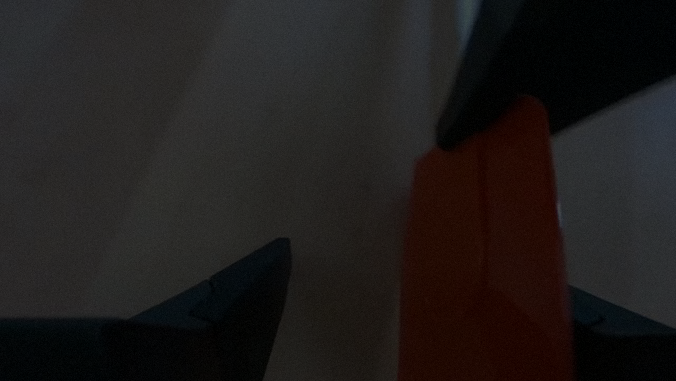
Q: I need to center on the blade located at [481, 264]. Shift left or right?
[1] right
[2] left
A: 1
